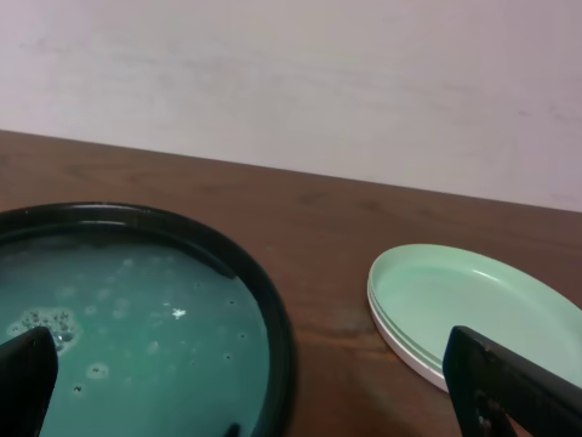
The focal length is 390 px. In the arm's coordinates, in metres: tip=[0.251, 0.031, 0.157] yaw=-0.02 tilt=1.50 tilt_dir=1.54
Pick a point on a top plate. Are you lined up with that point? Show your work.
Top plate: at (443, 287)
Going straight down, the gripper lands: below the image
Gap right in the image ≈ 0.204 m
Gap up in the image ≈ 0.241 m
Image right, in the arm's axes = (cos(yaw), sin(yaw)) = (cos(-0.02), sin(-0.02)) = (1.000, -0.020)
Image up, in the arm's axes = (-sin(yaw), cos(yaw)) = (0.020, 1.000)
Move = gap right × image right + gap up × image up = 0.204 × (1.000, -0.020) + 0.241 × (0.020, 1.000) = (0.209, 0.237) m
Target = tip + move = (0.251, 0.031) + (0.209, 0.237) = (0.460, 0.268) m
Distance to move = √(0.209² + 0.237²) = 0.316 m
Lined up (within 0.02 m)? 0.316 ≥ 0.02, so no
